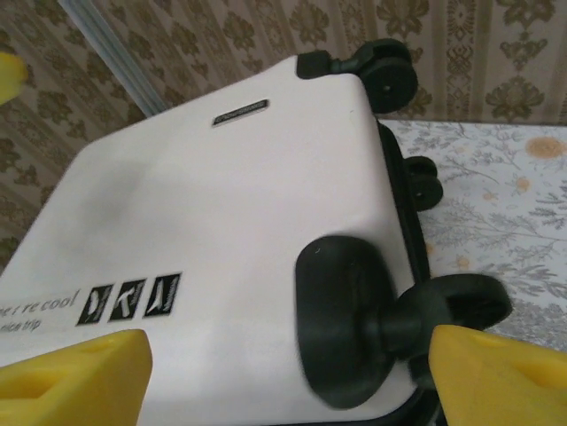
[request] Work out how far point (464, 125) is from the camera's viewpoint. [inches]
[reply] 19.8 in
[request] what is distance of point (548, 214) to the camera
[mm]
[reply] 381 mm
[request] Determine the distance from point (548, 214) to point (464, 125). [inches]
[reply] 7.1 in
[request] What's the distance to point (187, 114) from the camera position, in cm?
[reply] 33.6 cm
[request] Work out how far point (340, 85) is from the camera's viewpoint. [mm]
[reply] 272 mm
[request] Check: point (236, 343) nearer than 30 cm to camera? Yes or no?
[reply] yes
